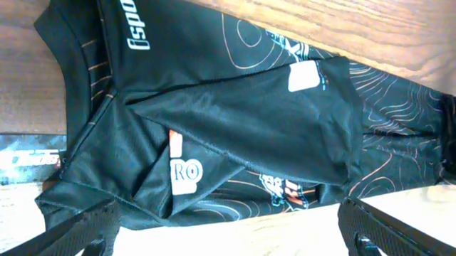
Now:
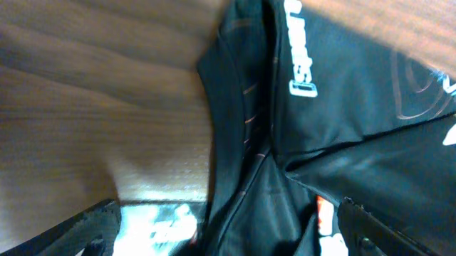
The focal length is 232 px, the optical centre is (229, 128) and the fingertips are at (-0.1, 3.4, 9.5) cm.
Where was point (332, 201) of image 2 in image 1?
[180, 132]
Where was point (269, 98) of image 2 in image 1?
[105, 49]
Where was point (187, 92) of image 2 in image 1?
[35, 48]
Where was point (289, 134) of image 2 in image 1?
[127, 76]
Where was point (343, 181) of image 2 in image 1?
[189, 116]
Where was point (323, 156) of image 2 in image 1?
[162, 94]
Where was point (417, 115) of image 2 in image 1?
[253, 66]
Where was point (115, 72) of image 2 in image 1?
out of view
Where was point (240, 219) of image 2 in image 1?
[91, 143]
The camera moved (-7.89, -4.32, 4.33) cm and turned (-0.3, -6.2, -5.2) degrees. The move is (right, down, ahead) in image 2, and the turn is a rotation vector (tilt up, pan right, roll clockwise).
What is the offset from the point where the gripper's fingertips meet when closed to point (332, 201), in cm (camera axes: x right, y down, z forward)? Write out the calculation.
In image 1: (180, 132)
Lens distortion: small
With the camera's turn undone = (180, 132) rotated by (0.3, 6.2, 5.2) degrees = (206, 127)
Disparity in x = 206 - 332 = -126 px
Pixels from centre = 206 - 229 = -23 px
Depth = (focal length · move right - pixels from centre · move ahead) / disparity = (232 · (-7.89) - (-23) · 4.33) / (-126) = (-1830.48 - (-99.59)) / (-126) = -1730.89 / (-126) = 13.7 cm
Right of the camera = (x - centre x) · depth / focal length = (332 - 229) · 13.7 / 232 = 6.1 cm
Down from the camera = (y - centre y) · depth / focal length = (201 - 128) · 13.7 / 232 = 4.3 cm
Offset = (right, down, depth) - fingertips = (6.1, 4.3, 13.7) - (-0.1, 3.4, 9.5) = (6.2, 0.9, 4.2) cm
Between the fingers? no
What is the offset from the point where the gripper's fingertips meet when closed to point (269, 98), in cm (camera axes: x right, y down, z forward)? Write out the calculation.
In image 1: (105, 49)
Lens distortion: small
With the camera's turn undone = (105, 49) rotated by (0.3, 6.2, 5.2) degrees = (143, 42)
Disparity in x = 143 - 269 = -126 px
Pixels from centre = 143 - 229 = -86 px
Depth = (focal length · move right - pixels from centre · move ahead) / disparity = (232 · (-7.89) - (-86) · 4.33) / (-126) = (-1830.48 - (-372.38)) / (-126) = -1458.1 / (-126) = 11.6 cm
Right of the camera = (x - centre x) · depth / focal length = (269 - 229) · 11.6 / 232 = 2.0 cm
Down from the camera = (y - centre y) · depth / focal length = (98 - 128) · 11.6 / 232 = -1.5 cm
Offset = (right, down, depth) - fingertips = (2.0, -1.5, 11.6) - (-0.1, 3.4, 9.5) = (2.1, -4.9, 2.1) cm
Between the fingers? no
